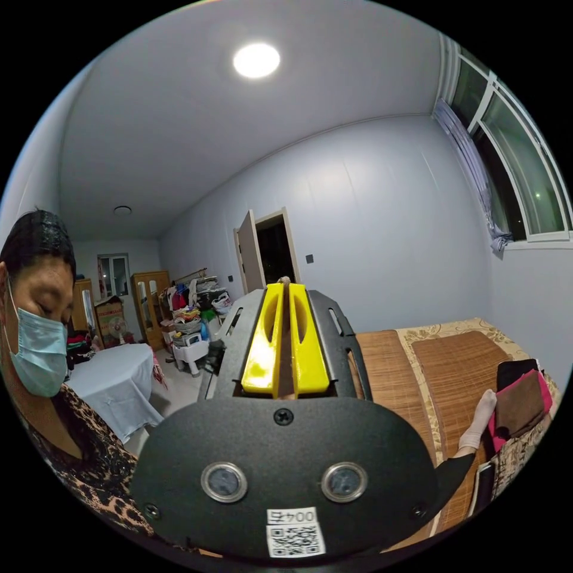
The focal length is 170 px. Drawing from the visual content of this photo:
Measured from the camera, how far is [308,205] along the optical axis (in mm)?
2202

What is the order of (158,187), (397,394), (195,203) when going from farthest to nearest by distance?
(195,203)
(158,187)
(397,394)

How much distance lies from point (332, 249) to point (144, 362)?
2.426 m

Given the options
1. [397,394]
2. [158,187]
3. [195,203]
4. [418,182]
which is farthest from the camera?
[195,203]

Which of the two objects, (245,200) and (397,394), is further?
(245,200)

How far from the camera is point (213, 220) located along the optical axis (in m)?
3.069

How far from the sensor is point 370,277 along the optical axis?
1.970 m

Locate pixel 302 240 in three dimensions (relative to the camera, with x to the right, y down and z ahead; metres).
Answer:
(0.225, -0.733, 2.333)

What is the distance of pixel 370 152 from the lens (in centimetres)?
166.8

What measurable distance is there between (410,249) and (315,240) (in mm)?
1258

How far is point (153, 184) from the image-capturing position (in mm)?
2077

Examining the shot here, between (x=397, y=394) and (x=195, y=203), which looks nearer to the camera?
(x=397, y=394)

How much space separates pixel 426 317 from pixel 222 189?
13.306 feet

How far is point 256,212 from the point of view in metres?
2.603

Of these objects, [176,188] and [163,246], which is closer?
[176,188]

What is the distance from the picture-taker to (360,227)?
193.6cm

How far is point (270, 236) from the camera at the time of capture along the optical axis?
283.8 cm

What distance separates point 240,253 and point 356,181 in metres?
2.196

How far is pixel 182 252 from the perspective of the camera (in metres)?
3.686

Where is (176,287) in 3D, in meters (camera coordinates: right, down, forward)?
(-2.541, -0.105, 3.350)

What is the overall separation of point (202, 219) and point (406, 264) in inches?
152.39

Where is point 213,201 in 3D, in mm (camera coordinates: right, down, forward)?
(-1529, -1884, 3008)

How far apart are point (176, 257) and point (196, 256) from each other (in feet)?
3.269
